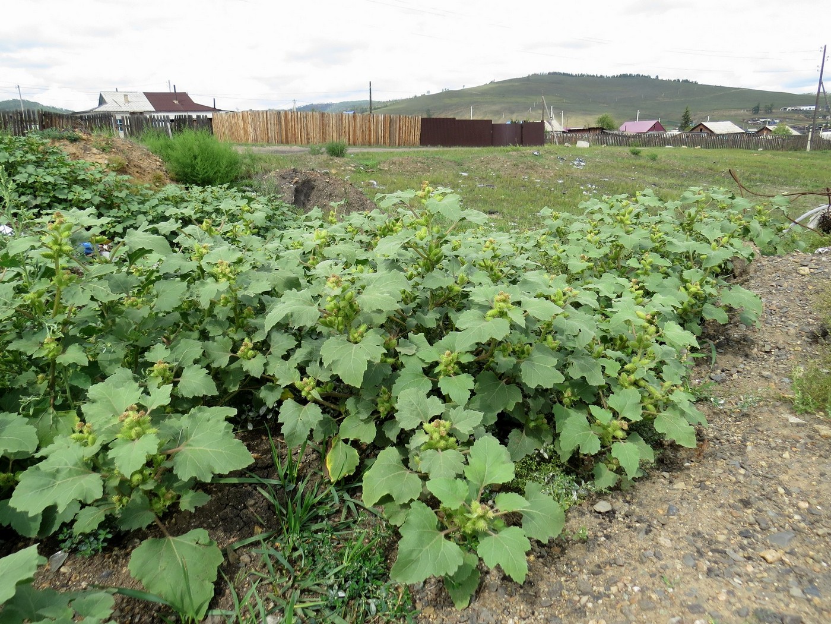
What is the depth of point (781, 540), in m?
1.727
